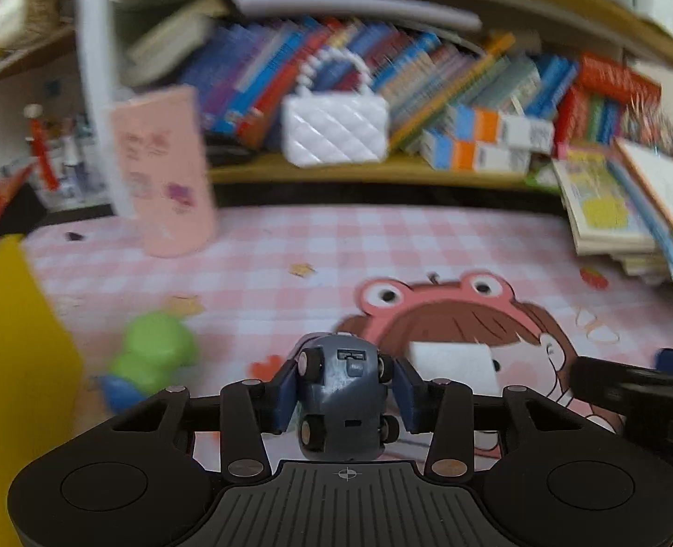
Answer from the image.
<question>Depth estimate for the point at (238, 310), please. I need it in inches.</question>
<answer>about 10.6 in</answer>
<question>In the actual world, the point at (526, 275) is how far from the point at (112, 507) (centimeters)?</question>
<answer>about 34.7 cm</answer>
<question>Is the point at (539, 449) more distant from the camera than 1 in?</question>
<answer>yep</answer>
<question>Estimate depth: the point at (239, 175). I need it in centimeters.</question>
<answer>about 41.0 cm</answer>
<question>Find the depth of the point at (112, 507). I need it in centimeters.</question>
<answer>about 4.2 cm</answer>
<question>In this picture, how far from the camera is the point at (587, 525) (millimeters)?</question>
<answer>about 34 mm</answer>
